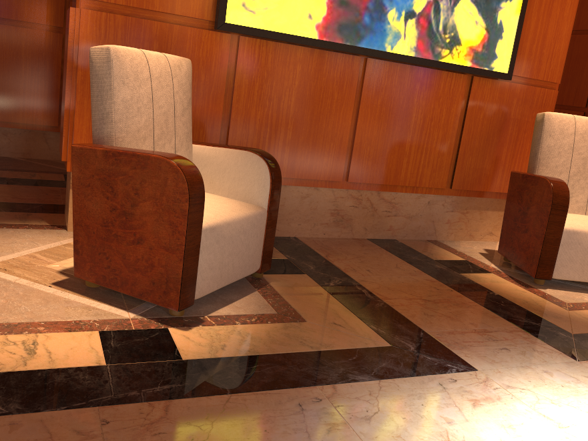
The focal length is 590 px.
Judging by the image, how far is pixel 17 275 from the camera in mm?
2427

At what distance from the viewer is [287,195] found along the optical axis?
11.6 feet

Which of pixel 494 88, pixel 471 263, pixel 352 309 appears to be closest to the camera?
pixel 352 309

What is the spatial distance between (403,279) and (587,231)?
1098mm

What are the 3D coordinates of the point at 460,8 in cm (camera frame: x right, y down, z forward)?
(101, -129, 356)

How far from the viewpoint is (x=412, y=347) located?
226 cm

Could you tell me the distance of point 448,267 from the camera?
3.45 meters

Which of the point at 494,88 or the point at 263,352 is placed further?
the point at 494,88

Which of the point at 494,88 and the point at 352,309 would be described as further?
the point at 494,88

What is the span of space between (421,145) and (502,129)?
66 centimetres

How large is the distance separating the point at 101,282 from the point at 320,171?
1625mm

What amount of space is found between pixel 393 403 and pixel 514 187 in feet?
7.35

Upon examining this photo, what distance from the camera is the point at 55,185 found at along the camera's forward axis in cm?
413

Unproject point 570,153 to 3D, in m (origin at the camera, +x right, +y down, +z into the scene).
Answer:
(1.69, -0.41, 3.58)

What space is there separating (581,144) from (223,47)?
223 centimetres

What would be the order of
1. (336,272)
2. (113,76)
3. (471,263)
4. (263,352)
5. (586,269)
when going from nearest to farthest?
(263,352)
(113,76)
(336,272)
(586,269)
(471,263)

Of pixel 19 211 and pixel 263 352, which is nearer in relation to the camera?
pixel 263 352

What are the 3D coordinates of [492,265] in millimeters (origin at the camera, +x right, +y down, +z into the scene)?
(1224, 275, 3627)

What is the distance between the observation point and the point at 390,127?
144 inches

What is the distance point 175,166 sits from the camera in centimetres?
208

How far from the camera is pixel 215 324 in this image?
2222 mm

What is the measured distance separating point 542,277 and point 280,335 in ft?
5.92

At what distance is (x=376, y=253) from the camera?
11.6 ft
